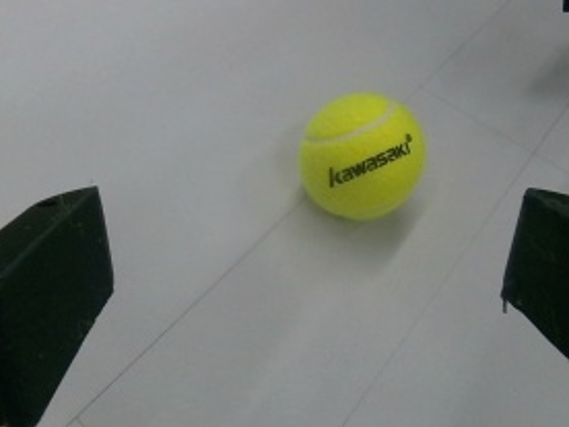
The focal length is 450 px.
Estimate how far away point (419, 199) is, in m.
0.275
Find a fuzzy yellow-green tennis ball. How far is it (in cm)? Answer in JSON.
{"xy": [363, 145], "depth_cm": 21.2}
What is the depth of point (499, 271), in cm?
25.4
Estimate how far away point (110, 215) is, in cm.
24.5
